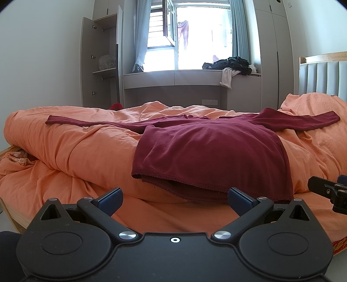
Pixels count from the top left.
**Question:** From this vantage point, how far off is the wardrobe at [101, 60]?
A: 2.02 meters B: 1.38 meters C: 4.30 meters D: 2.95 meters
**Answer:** A

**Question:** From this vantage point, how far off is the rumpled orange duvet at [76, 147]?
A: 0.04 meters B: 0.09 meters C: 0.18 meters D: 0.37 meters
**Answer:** D

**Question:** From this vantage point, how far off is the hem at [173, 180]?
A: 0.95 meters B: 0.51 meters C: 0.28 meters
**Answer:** C

